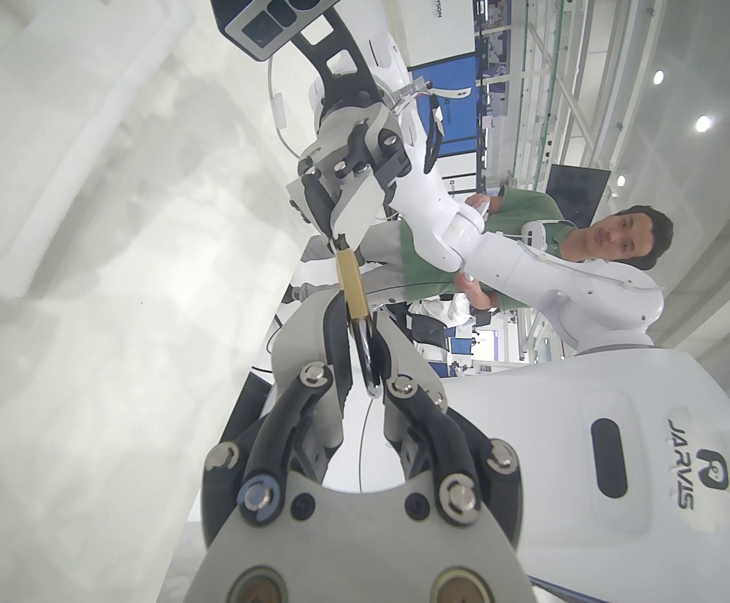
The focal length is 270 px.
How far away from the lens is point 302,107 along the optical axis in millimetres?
492

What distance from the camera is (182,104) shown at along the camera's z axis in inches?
11.12

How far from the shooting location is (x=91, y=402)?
0.224m

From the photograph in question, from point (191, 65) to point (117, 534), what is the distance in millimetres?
500

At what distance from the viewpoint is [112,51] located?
0.610 feet

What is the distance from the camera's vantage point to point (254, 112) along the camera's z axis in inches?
15.08

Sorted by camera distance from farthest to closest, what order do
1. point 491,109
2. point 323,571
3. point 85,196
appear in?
point 491,109, point 85,196, point 323,571

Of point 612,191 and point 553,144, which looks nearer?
point 612,191

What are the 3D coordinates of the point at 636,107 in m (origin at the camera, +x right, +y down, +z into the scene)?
(3.837, -2.869, 3.326)

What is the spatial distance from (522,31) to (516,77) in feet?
2.000

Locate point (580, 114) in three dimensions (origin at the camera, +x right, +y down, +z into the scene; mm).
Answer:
(3572, -3235, 4096)

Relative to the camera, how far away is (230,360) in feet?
1.231

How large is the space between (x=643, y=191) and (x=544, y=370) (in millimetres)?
5337

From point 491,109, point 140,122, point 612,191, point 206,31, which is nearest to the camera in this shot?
point 140,122

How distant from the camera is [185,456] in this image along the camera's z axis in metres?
0.314

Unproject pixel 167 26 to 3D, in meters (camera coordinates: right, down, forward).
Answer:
(-0.172, -0.256, 0.217)

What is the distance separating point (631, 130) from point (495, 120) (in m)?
2.052

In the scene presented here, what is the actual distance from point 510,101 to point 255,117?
5.959 meters

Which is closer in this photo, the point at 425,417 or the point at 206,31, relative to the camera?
the point at 425,417

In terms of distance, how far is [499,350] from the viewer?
4.528m

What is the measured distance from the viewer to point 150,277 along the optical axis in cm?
26.9

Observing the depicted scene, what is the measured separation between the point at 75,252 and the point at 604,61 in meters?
6.432
